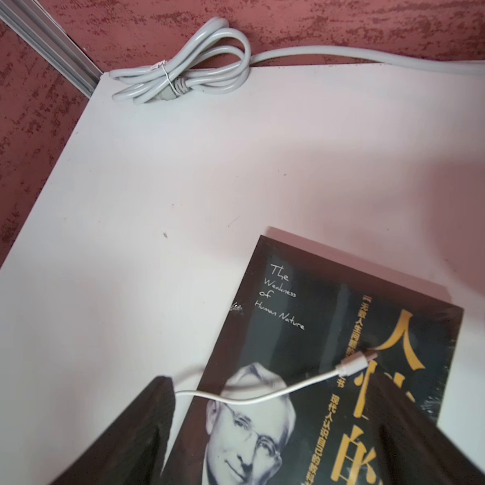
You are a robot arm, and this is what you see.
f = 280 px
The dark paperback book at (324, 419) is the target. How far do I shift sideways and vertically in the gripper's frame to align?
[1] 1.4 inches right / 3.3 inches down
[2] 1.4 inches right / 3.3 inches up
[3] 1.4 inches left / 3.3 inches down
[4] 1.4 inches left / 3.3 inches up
[1]
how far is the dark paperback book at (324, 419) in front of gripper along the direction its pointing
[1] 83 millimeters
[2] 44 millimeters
[2]
